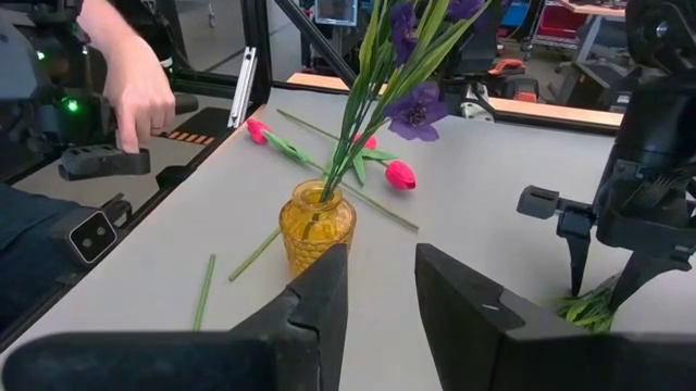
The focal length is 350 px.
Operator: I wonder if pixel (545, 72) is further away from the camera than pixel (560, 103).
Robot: Yes.
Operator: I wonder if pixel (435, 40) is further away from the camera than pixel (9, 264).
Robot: No.
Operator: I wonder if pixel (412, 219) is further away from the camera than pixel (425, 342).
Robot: Yes.
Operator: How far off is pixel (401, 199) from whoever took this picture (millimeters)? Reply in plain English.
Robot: 472 mm.
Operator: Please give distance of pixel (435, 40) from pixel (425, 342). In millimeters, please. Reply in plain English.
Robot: Just about 249 mm.
